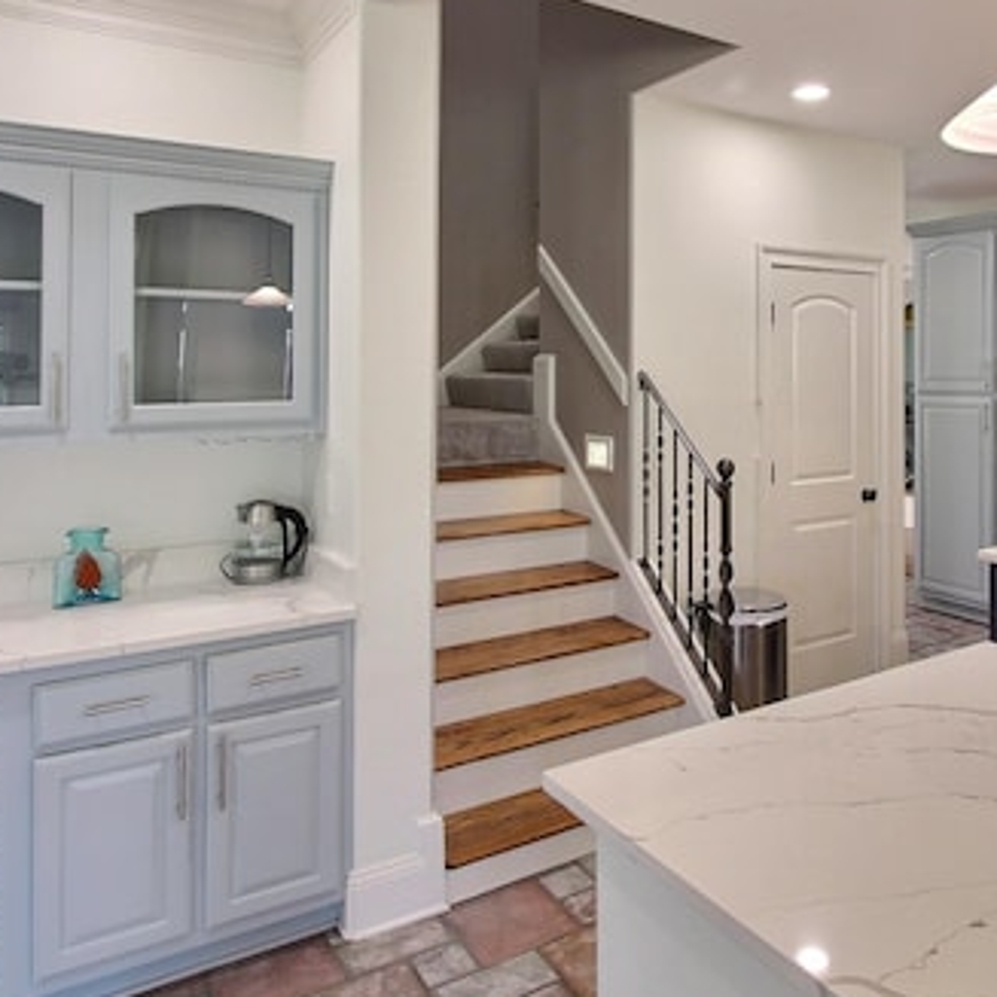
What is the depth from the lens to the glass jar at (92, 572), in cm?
258.4
